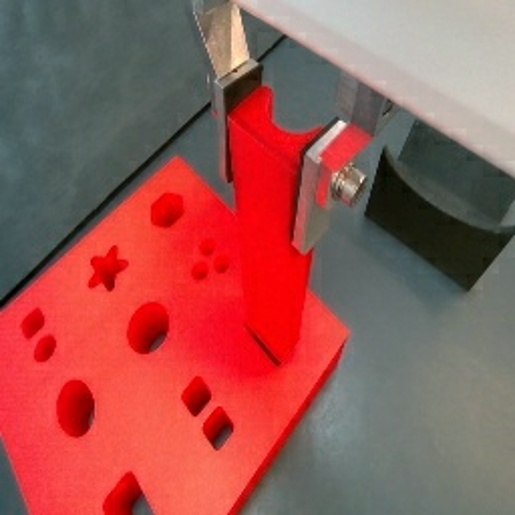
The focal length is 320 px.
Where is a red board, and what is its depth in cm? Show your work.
Location: (127, 369)
Opposite edges: (44, 274), (252, 484)
Size in the image = sqrt((252 - 44)**2 + (484 - 274)**2) = 296 px
True size ~ 23.1 cm
Depth = focal length * true size / size in the image = 320 * 23.1 / 296 = 25.0 cm
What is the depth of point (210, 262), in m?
0.284
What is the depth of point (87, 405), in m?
0.274
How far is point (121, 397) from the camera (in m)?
0.238
